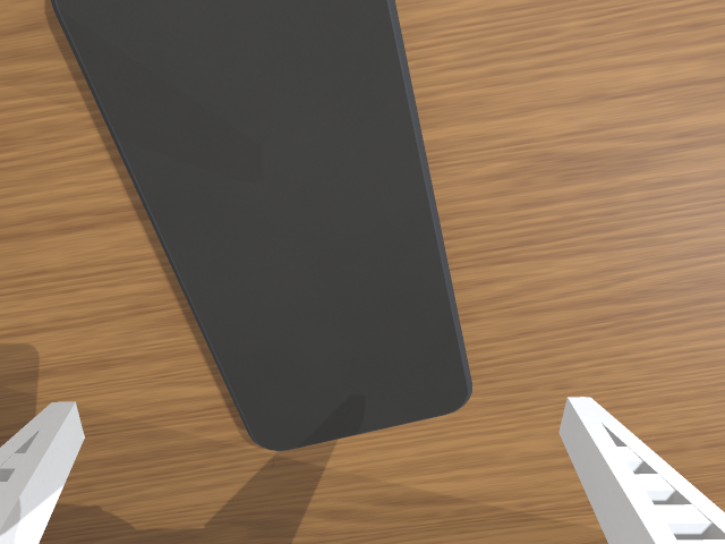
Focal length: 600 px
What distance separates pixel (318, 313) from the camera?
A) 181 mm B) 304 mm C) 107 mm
A
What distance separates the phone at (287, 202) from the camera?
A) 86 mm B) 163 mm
B
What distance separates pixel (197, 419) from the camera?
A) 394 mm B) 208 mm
B
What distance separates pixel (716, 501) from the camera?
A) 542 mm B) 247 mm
B
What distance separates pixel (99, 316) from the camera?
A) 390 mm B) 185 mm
B
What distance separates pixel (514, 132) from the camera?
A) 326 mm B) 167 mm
B
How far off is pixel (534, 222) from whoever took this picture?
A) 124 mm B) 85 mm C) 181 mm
C
